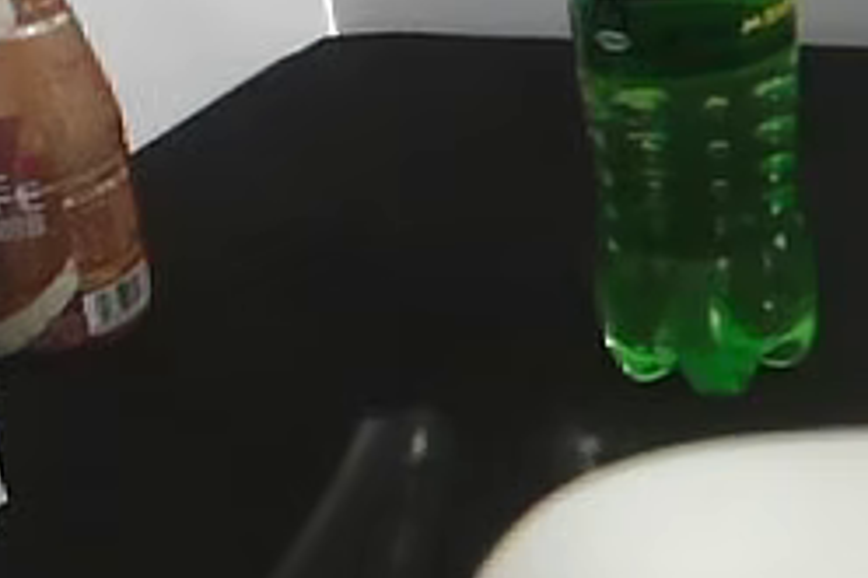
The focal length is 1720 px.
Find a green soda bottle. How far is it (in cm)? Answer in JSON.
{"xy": [708, 299], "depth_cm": 48.7}
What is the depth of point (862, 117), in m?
0.68
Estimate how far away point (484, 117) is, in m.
0.72
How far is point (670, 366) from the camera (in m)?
0.50
